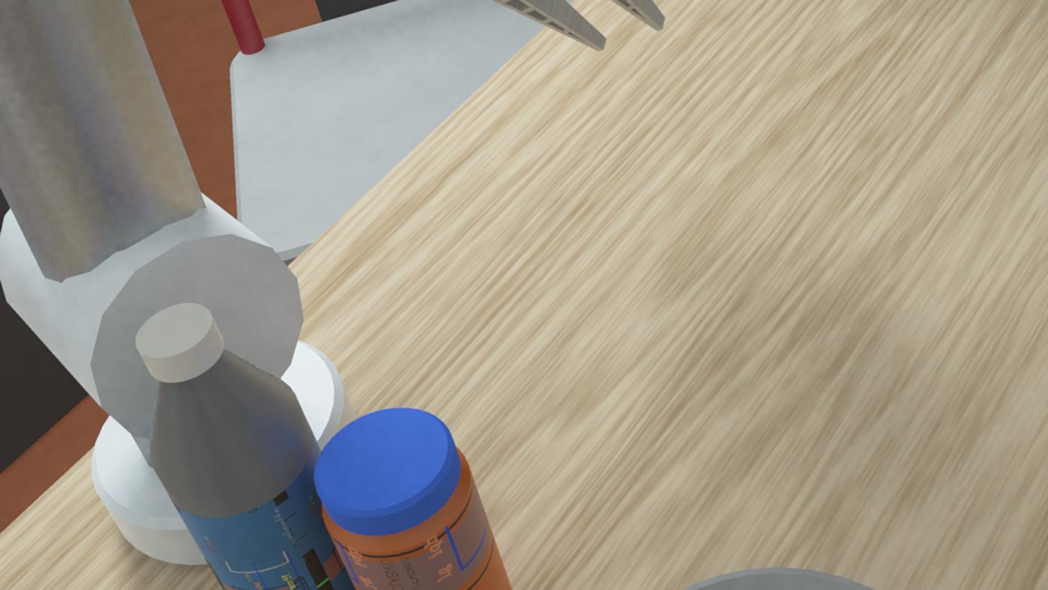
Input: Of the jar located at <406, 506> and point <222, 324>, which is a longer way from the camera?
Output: The more distant is point <222, 324>.
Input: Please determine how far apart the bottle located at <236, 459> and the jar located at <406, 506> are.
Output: Close to 6.9 cm.
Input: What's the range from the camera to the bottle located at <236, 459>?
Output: 52.1 cm.
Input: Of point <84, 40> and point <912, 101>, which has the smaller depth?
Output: Going with point <84, 40>.
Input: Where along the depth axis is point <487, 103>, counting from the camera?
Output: The camera is 92.1 cm from point <487, 103>.
